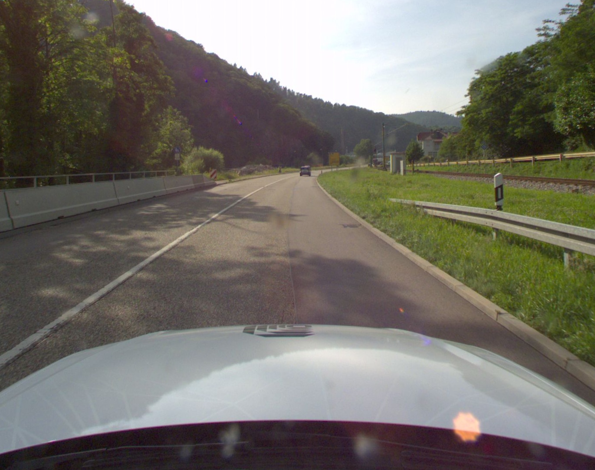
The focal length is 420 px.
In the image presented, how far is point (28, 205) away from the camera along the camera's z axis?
1016cm

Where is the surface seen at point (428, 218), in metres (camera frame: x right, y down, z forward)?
(2.92, -0.40, 9.78)

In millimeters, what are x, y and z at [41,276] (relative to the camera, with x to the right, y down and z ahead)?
(-3668, 578, 5974)

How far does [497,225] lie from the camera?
7517 mm

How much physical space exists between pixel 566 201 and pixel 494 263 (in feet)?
27.6

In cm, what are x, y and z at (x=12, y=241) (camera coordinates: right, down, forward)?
(-616, 13, 882)

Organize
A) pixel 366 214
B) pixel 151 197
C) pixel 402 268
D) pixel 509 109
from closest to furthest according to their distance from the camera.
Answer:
1. pixel 402 268
2. pixel 366 214
3. pixel 151 197
4. pixel 509 109

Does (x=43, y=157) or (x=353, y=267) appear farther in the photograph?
(x=43, y=157)

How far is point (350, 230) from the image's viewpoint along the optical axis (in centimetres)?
1036

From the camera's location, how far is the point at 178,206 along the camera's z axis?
16545 mm

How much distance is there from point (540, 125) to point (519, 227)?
4213cm

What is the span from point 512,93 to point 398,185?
3104 centimetres

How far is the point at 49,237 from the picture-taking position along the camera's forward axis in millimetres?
9399

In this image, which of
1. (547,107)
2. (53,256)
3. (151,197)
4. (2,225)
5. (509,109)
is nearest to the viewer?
(53,256)

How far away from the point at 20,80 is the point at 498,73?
4756cm

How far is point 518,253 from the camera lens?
6.07 meters

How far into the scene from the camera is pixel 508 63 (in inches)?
1838

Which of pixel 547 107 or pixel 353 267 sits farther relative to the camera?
pixel 547 107

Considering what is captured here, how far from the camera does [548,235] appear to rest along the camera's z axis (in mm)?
6100

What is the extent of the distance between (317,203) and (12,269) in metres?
12.7

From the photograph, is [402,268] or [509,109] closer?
[402,268]

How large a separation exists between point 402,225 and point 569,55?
3106 centimetres

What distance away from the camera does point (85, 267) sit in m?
6.51
